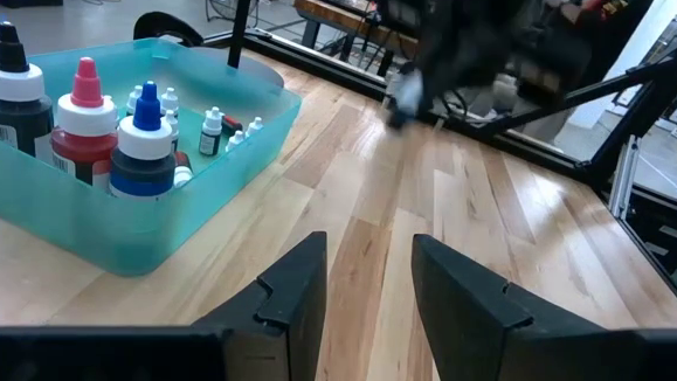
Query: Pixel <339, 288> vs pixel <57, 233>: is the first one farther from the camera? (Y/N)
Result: Y.
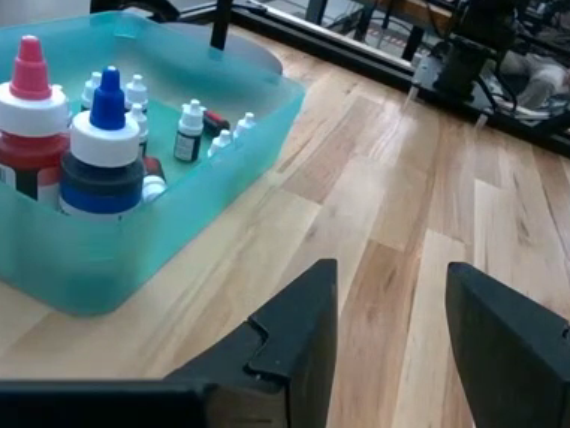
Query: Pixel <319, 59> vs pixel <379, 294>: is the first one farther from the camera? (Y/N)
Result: Y.
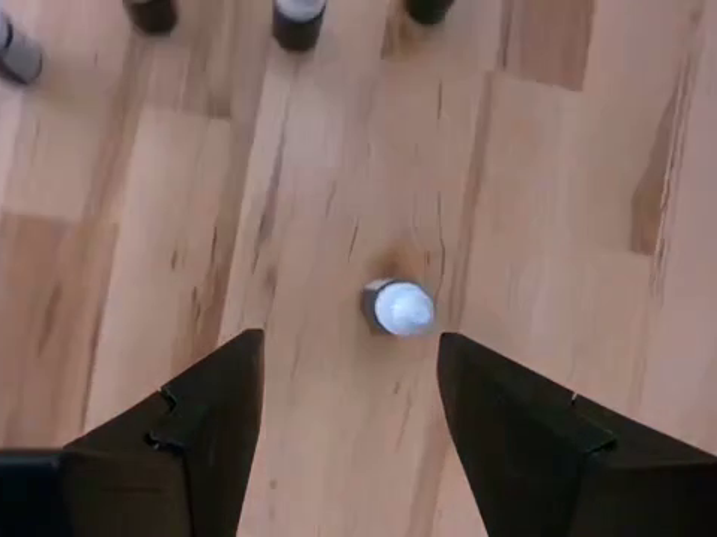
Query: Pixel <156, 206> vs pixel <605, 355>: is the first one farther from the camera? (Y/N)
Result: N.
